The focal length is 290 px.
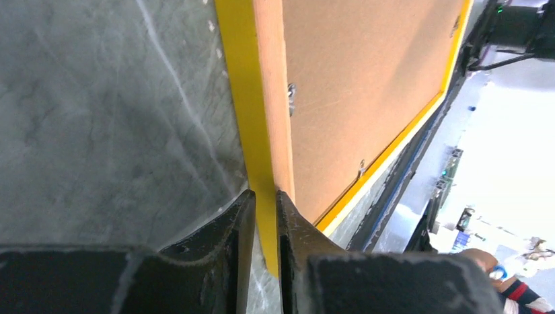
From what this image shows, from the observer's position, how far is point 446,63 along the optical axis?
368mm

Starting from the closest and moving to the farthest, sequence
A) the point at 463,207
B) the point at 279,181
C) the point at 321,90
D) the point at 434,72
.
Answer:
the point at 279,181, the point at 321,90, the point at 434,72, the point at 463,207

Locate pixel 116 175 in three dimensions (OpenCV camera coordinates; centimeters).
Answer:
(-5.6, 0.7, 9.9)

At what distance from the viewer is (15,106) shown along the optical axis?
0.073 metres

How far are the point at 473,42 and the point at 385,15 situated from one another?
37.2 centimetres

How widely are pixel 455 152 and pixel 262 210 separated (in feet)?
2.981

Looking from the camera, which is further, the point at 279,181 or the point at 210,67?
the point at 279,181

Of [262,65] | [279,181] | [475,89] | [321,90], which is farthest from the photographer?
[475,89]

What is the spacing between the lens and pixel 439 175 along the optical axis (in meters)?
0.829

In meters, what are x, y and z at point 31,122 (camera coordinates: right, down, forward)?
(-0.066, -0.009, 0.077)

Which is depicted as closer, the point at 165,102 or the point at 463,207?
the point at 165,102

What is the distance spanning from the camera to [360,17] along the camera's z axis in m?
0.176

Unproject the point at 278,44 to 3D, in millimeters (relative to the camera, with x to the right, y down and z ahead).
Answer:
(0, -43, 112)

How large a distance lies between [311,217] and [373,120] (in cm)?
9.8

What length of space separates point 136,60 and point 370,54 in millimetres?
159

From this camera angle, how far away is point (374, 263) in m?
0.033

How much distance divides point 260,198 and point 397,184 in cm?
32.3

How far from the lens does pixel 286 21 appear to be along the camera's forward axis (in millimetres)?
130

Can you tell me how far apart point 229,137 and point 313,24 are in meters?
0.071

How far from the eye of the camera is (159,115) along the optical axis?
104 mm

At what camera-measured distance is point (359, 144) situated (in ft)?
0.790

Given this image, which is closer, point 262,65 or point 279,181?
point 262,65

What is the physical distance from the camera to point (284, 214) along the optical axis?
0.107 meters
